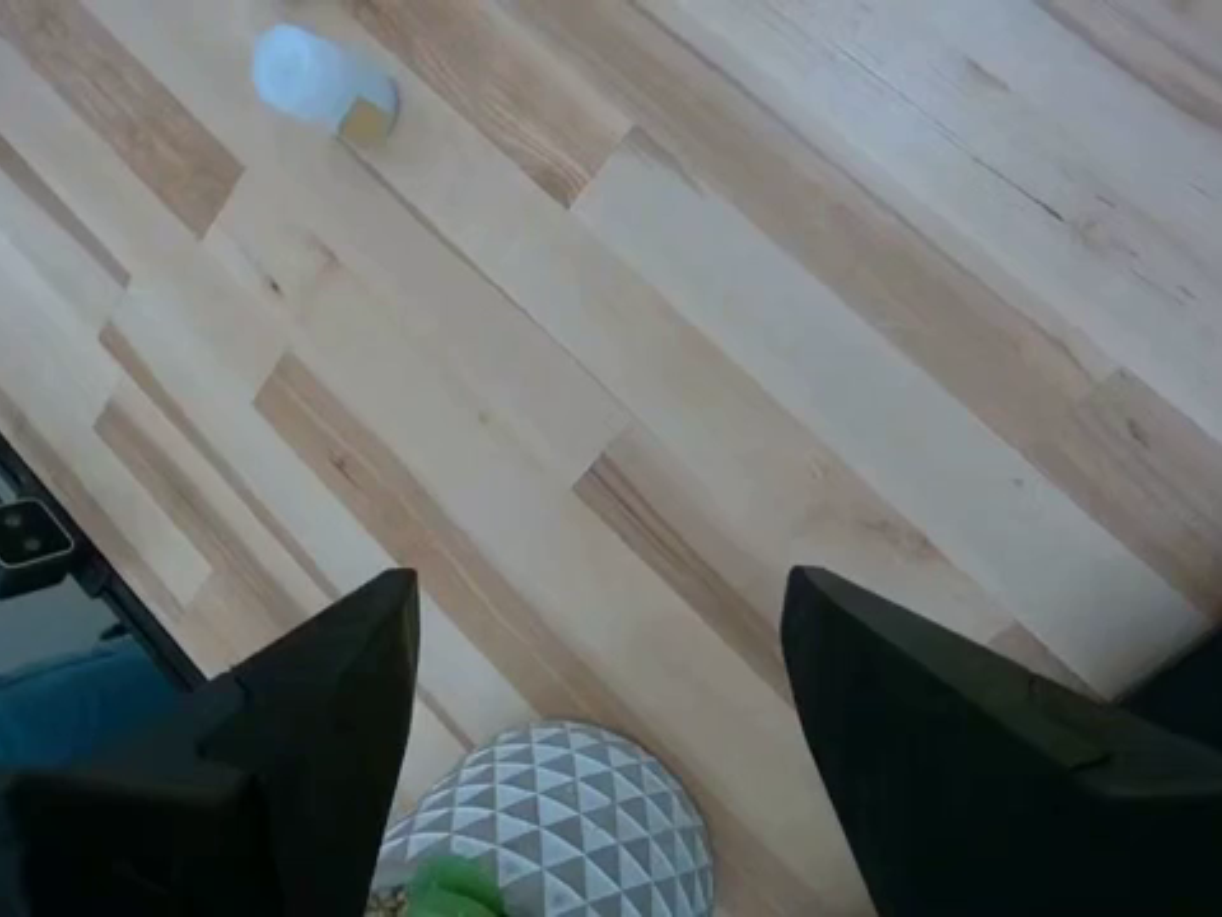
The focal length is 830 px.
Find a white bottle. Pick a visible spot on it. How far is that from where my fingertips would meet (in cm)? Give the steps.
Where the fingertips would meet: pixel (610, 606), depth ~ 10.9 cm
White bottle: pixel (319, 80), depth ~ 32.2 cm
Ahead = object depth - fingertip depth = 32.2 - 10.9 = 21.3 cm
Right of the fingertips ~ -9.3 cm
Down from the fingertips ~ -17.0 cm
Total distance = sqrt(ahead**2 + right**2 + down**2) = sqrt(21.3**2 + (-9.3)**2 + (-17.0)**2) = 28.8 cm
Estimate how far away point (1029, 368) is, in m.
0.29
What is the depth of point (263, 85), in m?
0.33
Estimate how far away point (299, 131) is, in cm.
39.2
